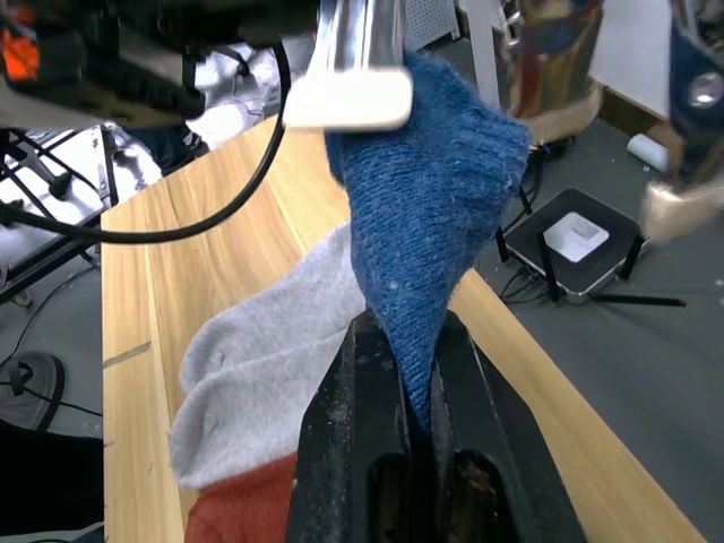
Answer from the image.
Please compare the point at x=259, y=332 and the point at x=474, y=157 and say which is nearer to the camera.
Options: the point at x=259, y=332 | the point at x=474, y=157
-> the point at x=474, y=157
The clip at x=350, y=68: more than 20cm from the lens or not?
Options: Yes | No
-> No
Does the point at x=141, y=203 lie beyond 110cm of the camera?
Options: Yes | No
-> No
If I'm looking through this camera, how far away is the point at x=291, y=114?
Options: 17.6cm | 8.5cm
-> 8.5cm
